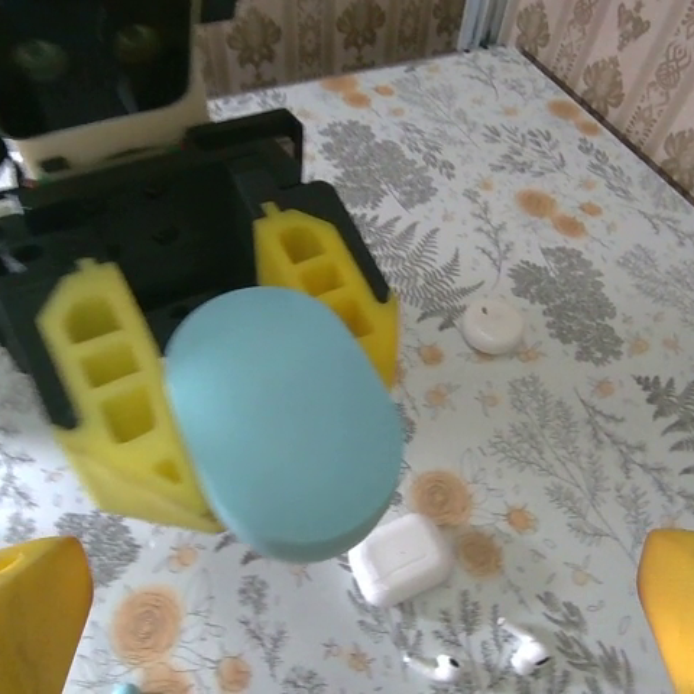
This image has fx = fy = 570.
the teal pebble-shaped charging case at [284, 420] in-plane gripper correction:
Left by 0.6 inches, then up by 0.5 inches.
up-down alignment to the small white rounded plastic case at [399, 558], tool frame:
Down by 7.2 inches.
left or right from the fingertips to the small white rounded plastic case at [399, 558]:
Right.
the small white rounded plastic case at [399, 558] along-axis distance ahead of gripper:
7.1 inches.
